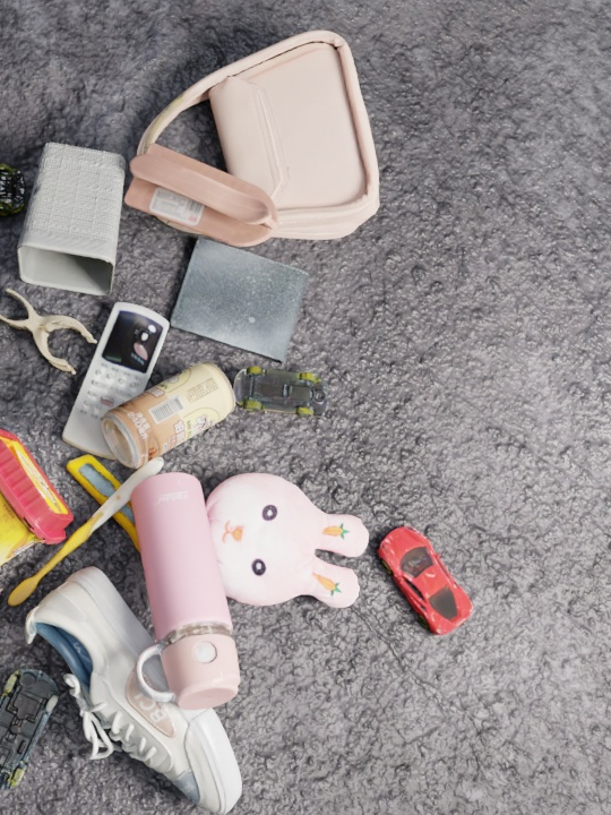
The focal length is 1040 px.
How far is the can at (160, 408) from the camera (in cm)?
95.7
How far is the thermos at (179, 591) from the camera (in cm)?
88.8
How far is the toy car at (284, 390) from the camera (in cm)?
99.4
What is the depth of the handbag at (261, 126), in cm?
102.8
